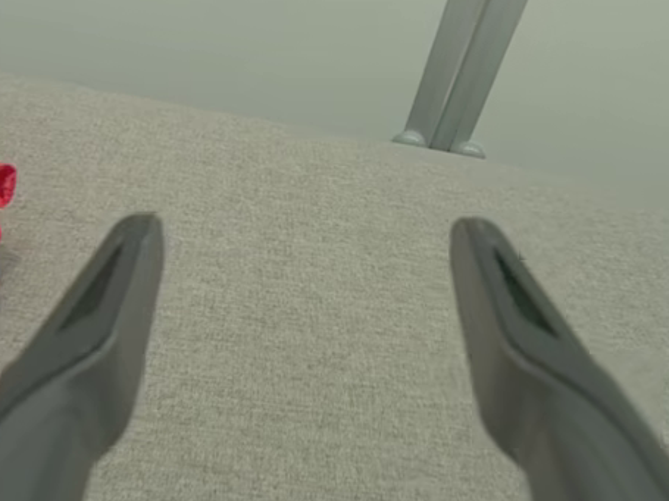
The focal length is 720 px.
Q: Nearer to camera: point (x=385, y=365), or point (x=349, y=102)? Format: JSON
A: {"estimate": "point (x=385, y=365)"}
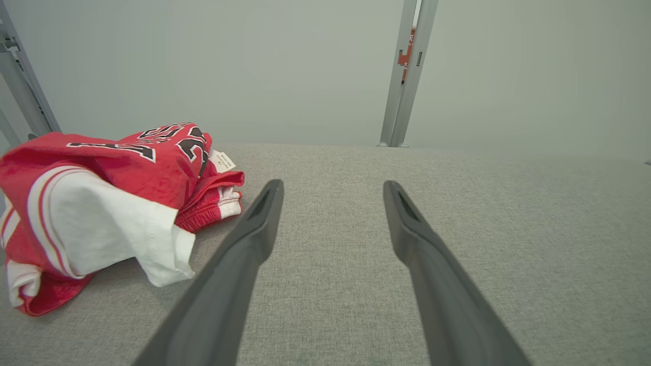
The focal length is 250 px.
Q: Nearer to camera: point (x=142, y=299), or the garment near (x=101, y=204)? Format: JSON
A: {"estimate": "garment near (x=101, y=204)"}
